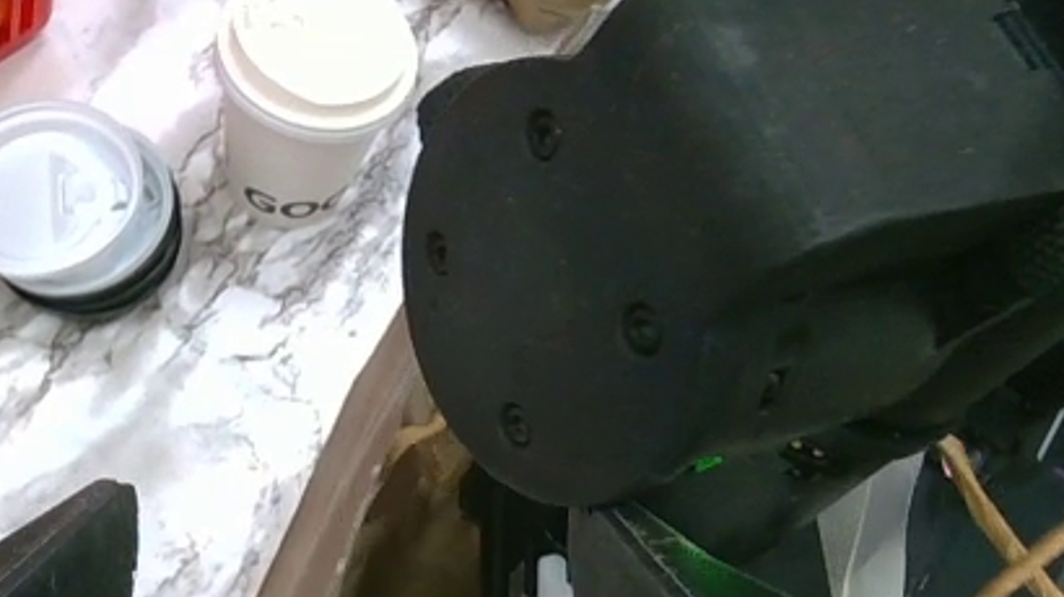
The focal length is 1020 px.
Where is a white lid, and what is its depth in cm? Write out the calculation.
Pixel: (317, 48)
Edge pixels: (224, 22), (415, 70)
Size in pixels = sqrt((415 - 224)**2 + (70 - 22)**2) = 197 px
True size ~ 8.4 cm
Depth = focal length * true size / size in pixels = 1020 * 8.4 / 197 = 43.5 cm
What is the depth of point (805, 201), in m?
0.096
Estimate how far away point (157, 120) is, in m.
0.540
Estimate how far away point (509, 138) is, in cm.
12.5
